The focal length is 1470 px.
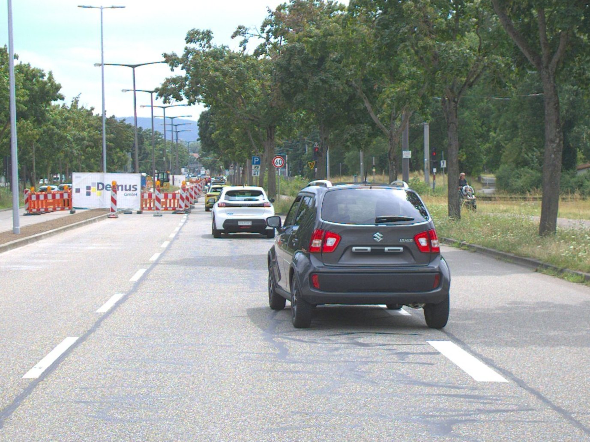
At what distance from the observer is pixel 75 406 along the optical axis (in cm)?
1005

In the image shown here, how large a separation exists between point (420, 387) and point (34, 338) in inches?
188

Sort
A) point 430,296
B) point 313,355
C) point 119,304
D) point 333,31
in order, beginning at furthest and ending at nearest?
point 333,31 > point 119,304 > point 430,296 > point 313,355

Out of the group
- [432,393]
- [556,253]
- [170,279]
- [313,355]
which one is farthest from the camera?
[556,253]

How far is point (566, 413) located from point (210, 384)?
275 cm

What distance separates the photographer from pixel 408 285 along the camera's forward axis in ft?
48.0

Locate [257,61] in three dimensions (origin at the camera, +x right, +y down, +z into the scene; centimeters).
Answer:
(-196, -829, 7660)

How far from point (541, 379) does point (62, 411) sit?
13.3 feet

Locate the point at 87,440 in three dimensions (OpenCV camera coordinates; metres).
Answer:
(-1.23, 1.29, 8.69)

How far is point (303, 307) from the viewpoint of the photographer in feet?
56.5

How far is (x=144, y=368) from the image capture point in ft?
40.2

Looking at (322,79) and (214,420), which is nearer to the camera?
(214,420)

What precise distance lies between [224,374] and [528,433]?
3.21m

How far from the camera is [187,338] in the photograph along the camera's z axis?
14550 mm

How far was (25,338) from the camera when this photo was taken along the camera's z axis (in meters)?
14.4

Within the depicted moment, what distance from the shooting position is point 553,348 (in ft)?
46.2

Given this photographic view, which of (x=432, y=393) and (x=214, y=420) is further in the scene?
(x=432, y=393)

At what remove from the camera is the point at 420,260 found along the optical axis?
1472 cm

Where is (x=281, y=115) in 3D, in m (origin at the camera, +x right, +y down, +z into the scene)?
(-0.72, -5.62, 78.71)

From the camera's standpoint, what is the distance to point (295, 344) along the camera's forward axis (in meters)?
14.1

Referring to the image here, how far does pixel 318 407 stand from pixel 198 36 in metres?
69.9

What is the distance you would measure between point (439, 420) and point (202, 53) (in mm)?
70066
